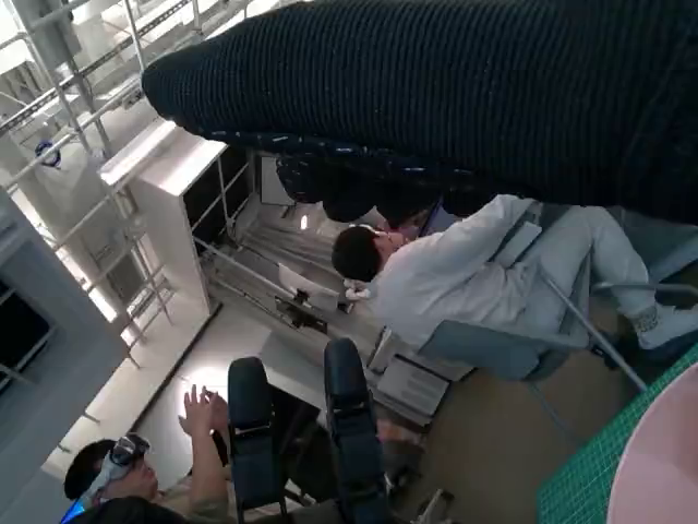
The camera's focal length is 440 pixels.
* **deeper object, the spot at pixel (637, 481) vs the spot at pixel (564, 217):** the spot at pixel (564, 217)
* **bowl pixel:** (665, 469)
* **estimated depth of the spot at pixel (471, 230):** 130cm
